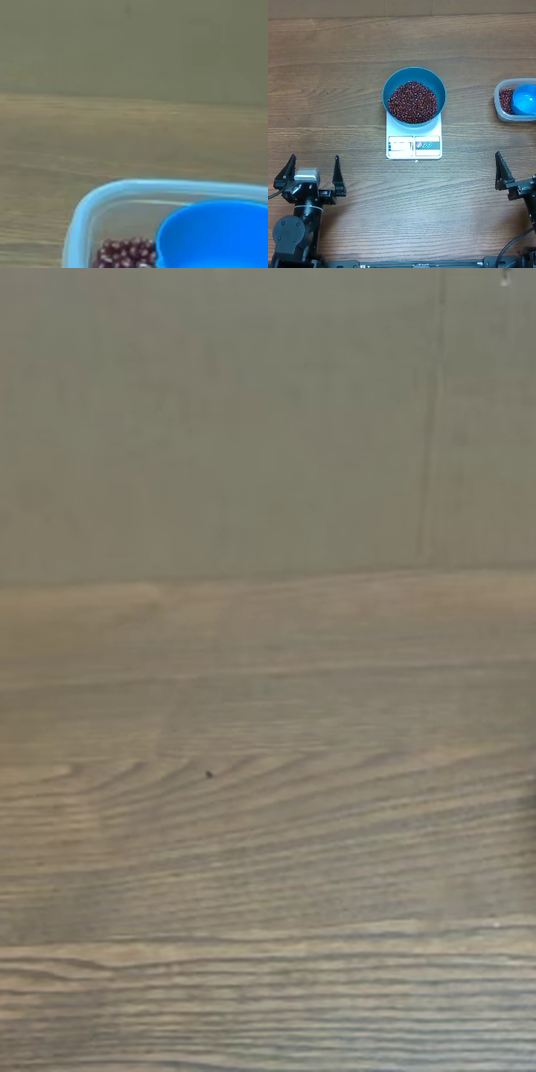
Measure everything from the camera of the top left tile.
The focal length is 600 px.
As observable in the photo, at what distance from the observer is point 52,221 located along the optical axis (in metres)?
0.433

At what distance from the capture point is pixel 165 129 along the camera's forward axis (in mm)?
578

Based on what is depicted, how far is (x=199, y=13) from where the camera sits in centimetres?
59.6

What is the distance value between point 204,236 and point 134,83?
313 millimetres

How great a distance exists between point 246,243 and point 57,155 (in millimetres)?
224

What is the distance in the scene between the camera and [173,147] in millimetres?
550

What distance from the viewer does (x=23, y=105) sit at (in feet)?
1.971

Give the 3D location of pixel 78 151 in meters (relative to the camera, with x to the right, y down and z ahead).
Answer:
(-0.051, 0.015, 0.528)

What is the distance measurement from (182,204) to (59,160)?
184 millimetres

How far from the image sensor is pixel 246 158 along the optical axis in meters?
0.540

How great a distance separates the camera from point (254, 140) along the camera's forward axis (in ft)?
1.880

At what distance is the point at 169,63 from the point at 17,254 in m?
0.290

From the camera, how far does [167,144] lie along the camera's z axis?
55.2 cm

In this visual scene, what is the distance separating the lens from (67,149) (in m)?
0.530

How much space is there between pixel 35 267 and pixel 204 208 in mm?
123

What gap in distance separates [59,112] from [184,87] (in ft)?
0.428

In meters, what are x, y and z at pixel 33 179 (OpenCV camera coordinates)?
(-0.082, 0.037, 0.481)

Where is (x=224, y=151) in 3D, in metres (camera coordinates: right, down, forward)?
(0.075, 0.015, 0.551)
